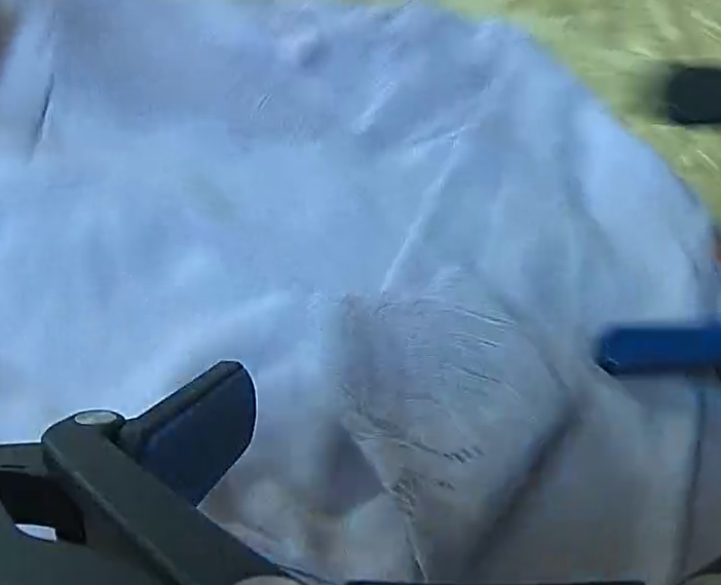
I need to know which of point (231, 353) and point (370, 248) is farther from the camera. Answer in JSON.

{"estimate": "point (370, 248)"}

Find which of point (416, 28) and point (584, 391) lies farther from the camera. Answer in JSON.

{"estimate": "point (416, 28)"}

How far apart are point (604, 141) and point (619, 403) in real space, point to point in millimeters? Answer in JSON.

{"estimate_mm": 170}

Could you check if point (608, 144) is closer to the camera than 800 millimetres? Answer in JSON.

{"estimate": true}

Determine the distance from point (584, 391) to point (231, 353). In millimeters, please. Answer in JSON.

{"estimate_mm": 111}

Quick one: depth of point (604, 141) in millimeters? Answer in JSON.

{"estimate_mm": 362}

I want to know how far point (619, 403) is from the camera. In millimeters, please. Answer in JSON.

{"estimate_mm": 239}

Could you work out the distance between point (608, 144) and point (370, 248) in millimeters? Answer in JSON.

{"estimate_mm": 163}

